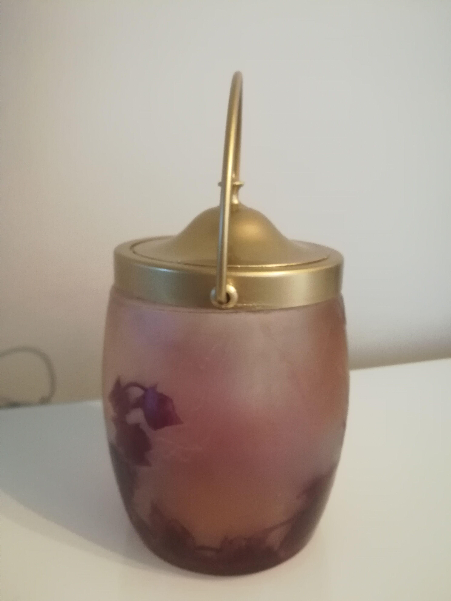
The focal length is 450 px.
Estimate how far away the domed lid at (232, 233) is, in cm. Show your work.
Opposite edges: (238, 71), (238, 309)
Physical size ≈ 11.4 cm
Apparent size = 309 - 71 = 238 px
Depth = focal length × physical size / apparent size = 450 × 11.4 / 238 = 21.6 cm
